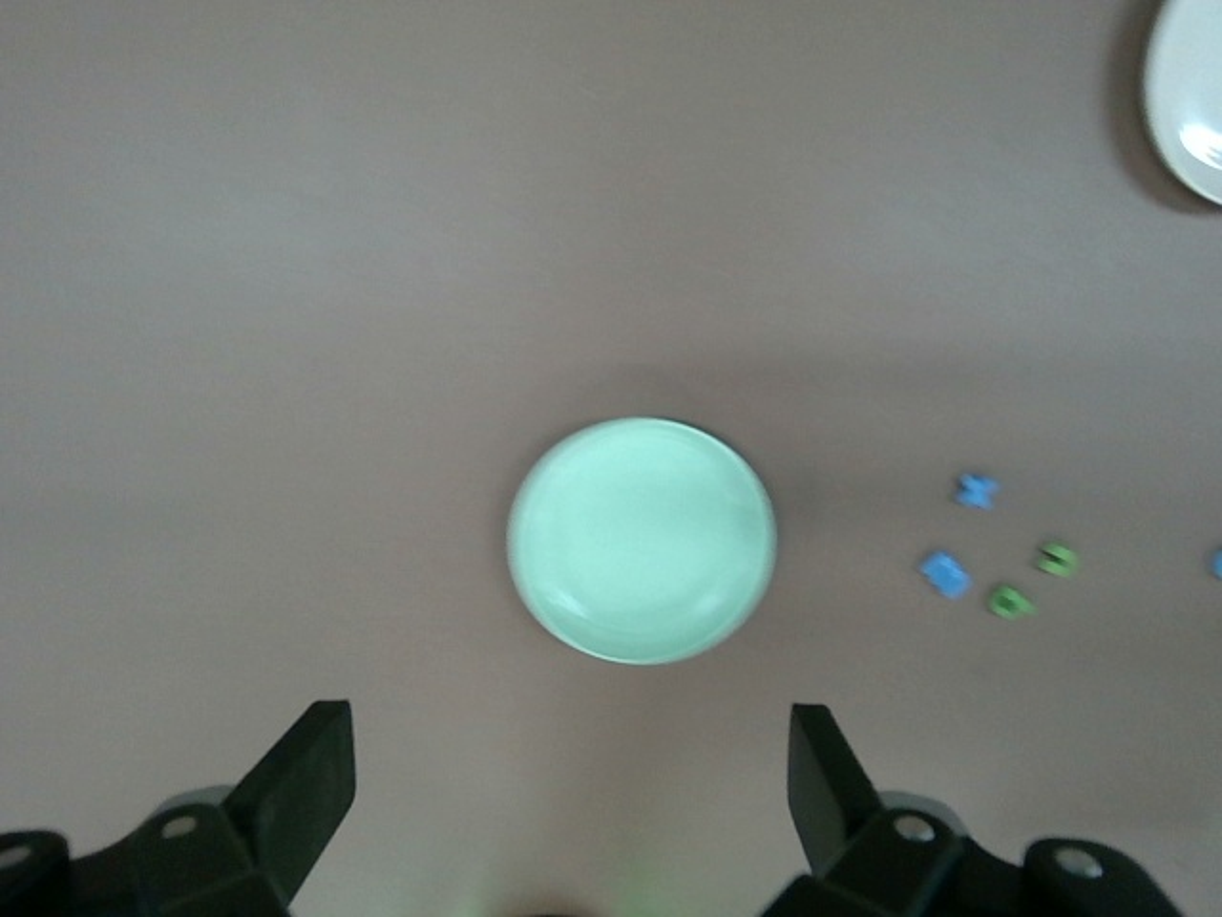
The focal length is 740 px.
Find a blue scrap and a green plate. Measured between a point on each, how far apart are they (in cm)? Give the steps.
Blue scrap: pixel (944, 572), depth ≈ 61.6 cm
Green plate: pixel (642, 530), depth ≈ 59.3 cm
Gap across the image ≈ 25.6 cm
Depth gap = 61.6 - 59.3 = 2.3 cm
Total distance = √(gap across the image² + depth gap²) = √(25.6² + 2.3²) = 25.7 cm
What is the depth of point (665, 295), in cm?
55.6
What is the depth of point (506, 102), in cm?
51.8
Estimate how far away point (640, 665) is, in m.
0.627
